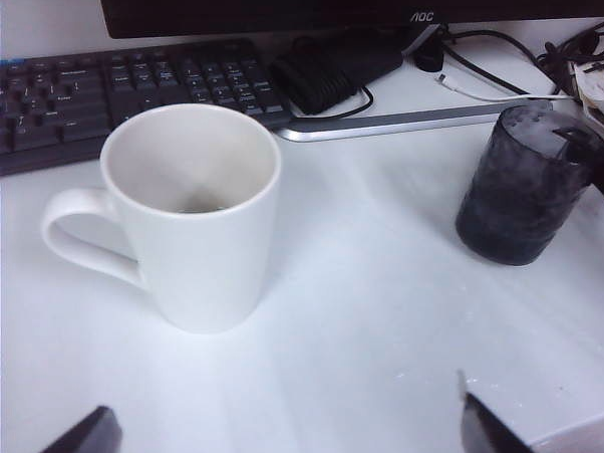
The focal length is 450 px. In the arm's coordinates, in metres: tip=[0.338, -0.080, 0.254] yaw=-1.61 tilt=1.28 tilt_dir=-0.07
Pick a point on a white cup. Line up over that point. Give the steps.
White cup: at (196, 216)
Where the gripper would land: below the image
Gap right in the image: about -0.045 m
Gap up in the image: about 0.104 m
Image right, in the arm's axes = (cos(yaw), sin(yaw)) = (cos(-1.61), sin(-1.61)) = (-0.039, -0.999)
Image up, in the arm's axes = (-sin(yaw), cos(yaw)) = (0.999, -0.039)
Move = gap right * image right + gap up * image up = -0.045 * (-0.039, -0.999) + 0.104 * (0.999, -0.039) = (0.106, 0.041) m
New position = tip + move = (0.338, -0.080) + (0.106, 0.041) = (0.444, -0.039) m
Distance to move = sqrt(0.106^2 + 0.041^2) = 0.114 m
Lined up before the move (within 0.02 m)? 0.114 >= 0.02, so no
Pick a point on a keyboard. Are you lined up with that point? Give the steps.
Keyboard: at (131, 90)
Where the gripper would land: below the image
Gap right in the image: about -0.153 m
Gap up in the image: about 0.323 m
Image right, in the arm's axes = (cos(yaw), sin(yaw)) = (cos(-1.61), sin(-1.61)) = (-0.039, -0.999)
Image up, in the arm's axes = (-sin(yaw), cos(yaw)) = (0.999, -0.039)
Move = gap right * image right + gap up * image up = -0.153 * (-0.039, -0.999) + 0.323 * (0.999, -0.039) = (0.329, 0.140) m
New position = tip + move = (0.338, -0.080) + (0.329, 0.140) = (0.667, 0.060) m
Distance to move = sqrt(0.329^2 + 0.140^2) = 0.358 m
Lined up (within 0.02 m)? 0.358 >= 0.02, so no
